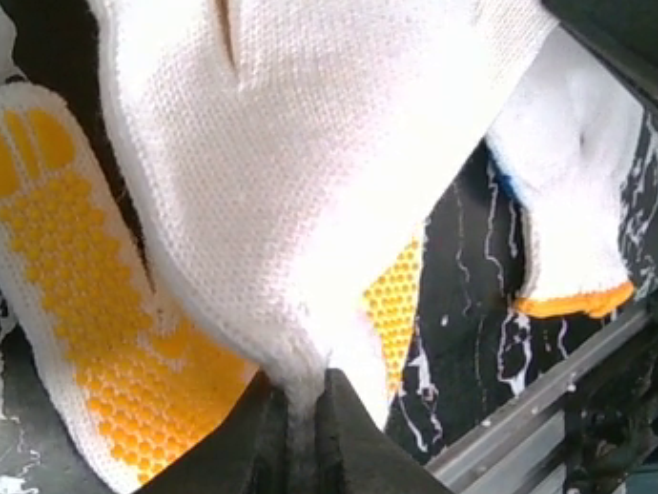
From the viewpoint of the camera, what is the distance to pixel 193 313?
0.128 meters

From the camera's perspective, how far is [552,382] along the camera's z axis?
1.119 ft

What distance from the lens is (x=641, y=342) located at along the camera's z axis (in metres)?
0.388

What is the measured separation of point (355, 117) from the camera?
157 mm

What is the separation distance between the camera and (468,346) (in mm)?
288

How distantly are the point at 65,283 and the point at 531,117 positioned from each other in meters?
0.188

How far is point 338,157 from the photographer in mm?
150

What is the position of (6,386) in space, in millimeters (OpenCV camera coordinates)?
(-73, 31, 164)

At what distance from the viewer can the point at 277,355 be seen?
5.08 inches

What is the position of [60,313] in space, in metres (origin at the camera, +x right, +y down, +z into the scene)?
(-0.059, 0.015, 0.161)

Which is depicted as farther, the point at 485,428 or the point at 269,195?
the point at 485,428

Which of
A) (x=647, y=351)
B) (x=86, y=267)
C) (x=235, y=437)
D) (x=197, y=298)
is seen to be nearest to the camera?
(x=235, y=437)

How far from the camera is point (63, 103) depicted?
6.31 inches

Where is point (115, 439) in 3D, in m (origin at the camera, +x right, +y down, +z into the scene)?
(-0.050, 0.045, 0.172)

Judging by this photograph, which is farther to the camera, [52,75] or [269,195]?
[52,75]

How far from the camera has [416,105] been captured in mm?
172

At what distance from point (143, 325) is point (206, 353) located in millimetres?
16

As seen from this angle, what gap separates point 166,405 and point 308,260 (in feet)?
0.198

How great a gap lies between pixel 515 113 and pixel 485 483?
153 mm

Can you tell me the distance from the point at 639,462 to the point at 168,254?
0.345 m

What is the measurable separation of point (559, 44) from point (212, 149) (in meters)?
0.195

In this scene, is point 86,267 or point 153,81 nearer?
point 153,81

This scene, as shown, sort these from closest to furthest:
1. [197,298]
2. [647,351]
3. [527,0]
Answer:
[197,298], [527,0], [647,351]
